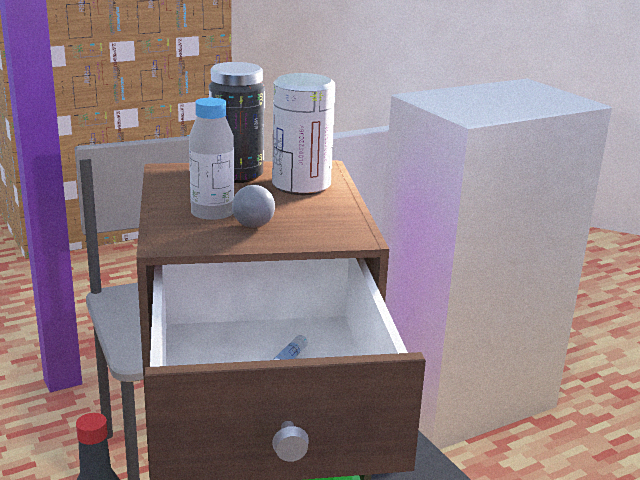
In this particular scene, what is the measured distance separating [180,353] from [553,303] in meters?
1.72

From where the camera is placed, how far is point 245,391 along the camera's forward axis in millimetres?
641

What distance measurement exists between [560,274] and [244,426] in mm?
1835

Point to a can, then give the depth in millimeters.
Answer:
[302, 133], 897 millimeters

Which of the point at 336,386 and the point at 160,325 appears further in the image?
the point at 160,325

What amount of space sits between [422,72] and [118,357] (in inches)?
95.63

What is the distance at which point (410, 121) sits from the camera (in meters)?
2.16

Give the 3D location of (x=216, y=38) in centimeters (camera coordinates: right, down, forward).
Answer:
(-41.7, -81.1, 340.0)

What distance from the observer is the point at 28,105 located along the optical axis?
2190 mm

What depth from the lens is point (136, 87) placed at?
10.864 ft

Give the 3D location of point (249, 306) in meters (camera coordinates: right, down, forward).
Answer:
(-0.075, 0.071, 0.904)

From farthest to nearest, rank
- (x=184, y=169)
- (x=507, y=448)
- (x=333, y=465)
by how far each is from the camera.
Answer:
(x=507, y=448)
(x=184, y=169)
(x=333, y=465)

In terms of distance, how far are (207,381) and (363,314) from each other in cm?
24.0

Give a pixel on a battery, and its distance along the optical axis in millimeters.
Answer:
(293, 348), 839 millimeters

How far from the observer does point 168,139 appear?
6.893ft

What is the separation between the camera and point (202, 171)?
840 millimetres

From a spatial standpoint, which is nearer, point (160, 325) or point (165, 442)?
point (165, 442)

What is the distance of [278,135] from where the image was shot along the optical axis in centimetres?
91.1

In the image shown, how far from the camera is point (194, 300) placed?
89.1cm
